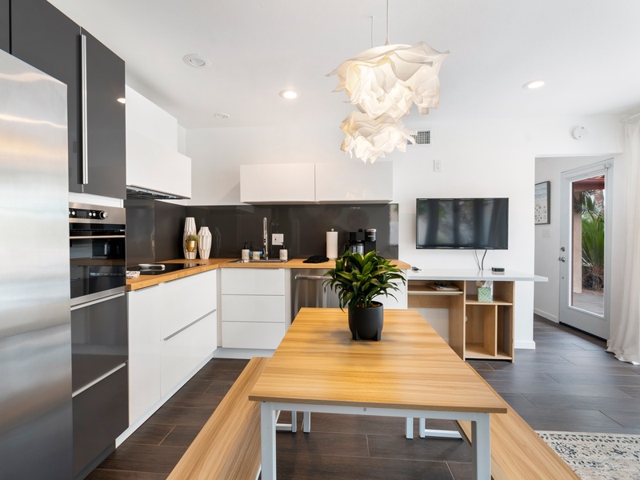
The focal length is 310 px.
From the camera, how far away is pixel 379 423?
6.96ft

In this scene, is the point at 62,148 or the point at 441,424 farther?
the point at 441,424

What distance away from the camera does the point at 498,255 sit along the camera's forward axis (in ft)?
11.8

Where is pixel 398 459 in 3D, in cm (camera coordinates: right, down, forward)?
(44, 124, 176)

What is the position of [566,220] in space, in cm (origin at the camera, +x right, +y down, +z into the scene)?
(343, -27, 436)

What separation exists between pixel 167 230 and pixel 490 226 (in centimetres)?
355

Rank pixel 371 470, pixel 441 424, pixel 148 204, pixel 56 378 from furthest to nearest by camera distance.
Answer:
pixel 148 204, pixel 441 424, pixel 371 470, pixel 56 378

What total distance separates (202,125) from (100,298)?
2.68m

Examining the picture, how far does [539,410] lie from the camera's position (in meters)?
2.25

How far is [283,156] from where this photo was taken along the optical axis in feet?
12.3

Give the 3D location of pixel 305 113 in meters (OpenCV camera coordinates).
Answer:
(-0.16, -1.36, 3.35)

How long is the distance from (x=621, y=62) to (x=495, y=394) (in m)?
2.85

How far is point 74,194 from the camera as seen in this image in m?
1.55

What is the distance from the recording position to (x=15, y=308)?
3.33 feet

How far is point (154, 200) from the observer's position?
3.17m

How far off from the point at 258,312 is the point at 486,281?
2.32 m

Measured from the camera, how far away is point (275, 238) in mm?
3786

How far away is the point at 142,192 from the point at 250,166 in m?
1.20

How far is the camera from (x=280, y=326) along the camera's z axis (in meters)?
3.13

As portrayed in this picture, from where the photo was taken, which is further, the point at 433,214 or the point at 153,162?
the point at 433,214

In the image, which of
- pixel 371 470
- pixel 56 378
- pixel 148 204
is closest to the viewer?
pixel 56 378

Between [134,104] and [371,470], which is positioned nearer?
[371,470]

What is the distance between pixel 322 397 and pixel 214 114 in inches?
128
